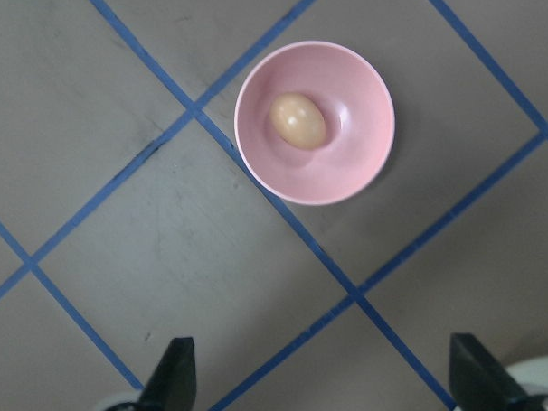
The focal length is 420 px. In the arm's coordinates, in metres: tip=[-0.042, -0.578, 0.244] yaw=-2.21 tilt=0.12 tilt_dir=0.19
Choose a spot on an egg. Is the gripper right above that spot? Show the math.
Egg: pixel (297, 119)
Going straight down, the gripper lands at: (322, 249)
Gap right in the image ≈ -0.021 m
Gap up in the image ≈ 0.121 m
Image right, in the arm's axes = (cos(yaw), sin(yaw)) = (cos(-2.21), sin(-2.21)) = (-0.597, -0.803)
Image up, in the arm's axes = (-sin(yaw), cos(yaw)) = (0.803, -0.597)
Move = gap right × image right + gap up × image up = -0.021 × (-0.597, -0.803) + 0.121 × (0.803, -0.597) = (0.110, -0.055) m
Target = tip + move = (-0.042, -0.578) + (0.110, -0.055) = (0.068, -0.633) m
Distance to move = √(0.110² + (-0.055)²) = 0.123 m
Lined up (within 0.02 m)? 0.123 ≥ 0.02, so no
